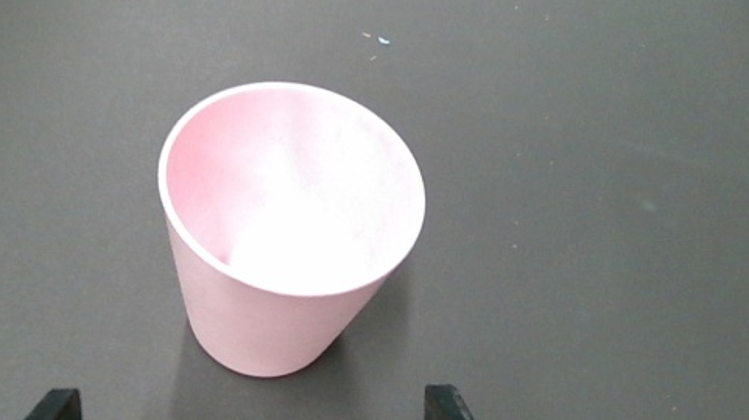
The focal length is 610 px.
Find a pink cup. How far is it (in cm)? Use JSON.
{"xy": [291, 190], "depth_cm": 21.9}
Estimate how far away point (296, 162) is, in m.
0.210
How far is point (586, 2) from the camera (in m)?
0.413
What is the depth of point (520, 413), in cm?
22.1
